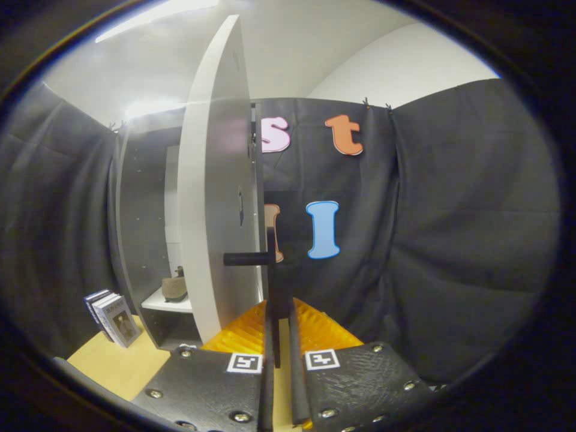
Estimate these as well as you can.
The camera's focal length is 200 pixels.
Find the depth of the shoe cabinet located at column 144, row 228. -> around 0.482 meters
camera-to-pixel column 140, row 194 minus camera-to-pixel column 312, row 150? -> around -0.382 meters
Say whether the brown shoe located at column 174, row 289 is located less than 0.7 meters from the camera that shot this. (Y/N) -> Y
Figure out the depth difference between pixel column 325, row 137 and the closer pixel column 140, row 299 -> around 0.461 meters
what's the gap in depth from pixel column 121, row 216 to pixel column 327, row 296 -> around 0.516 meters
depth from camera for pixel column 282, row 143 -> around 0.828 meters
